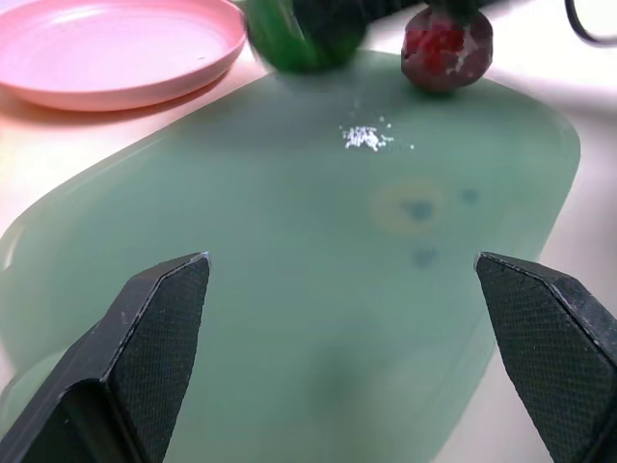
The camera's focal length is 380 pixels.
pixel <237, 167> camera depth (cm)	21.2
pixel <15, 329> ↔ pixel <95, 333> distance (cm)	11.6
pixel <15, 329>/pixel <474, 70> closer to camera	pixel <15, 329>
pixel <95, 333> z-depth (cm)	6.2
